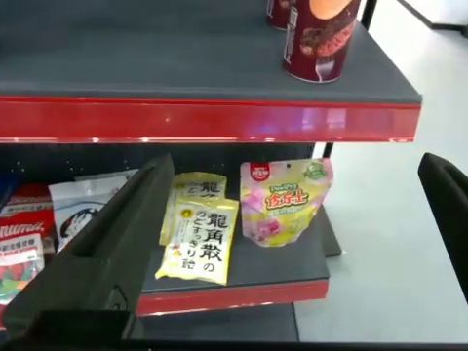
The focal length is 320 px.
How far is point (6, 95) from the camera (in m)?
0.262
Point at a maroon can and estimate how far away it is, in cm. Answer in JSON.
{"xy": [322, 19], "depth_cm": 28.9}
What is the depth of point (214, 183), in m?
0.754
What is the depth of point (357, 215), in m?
1.452
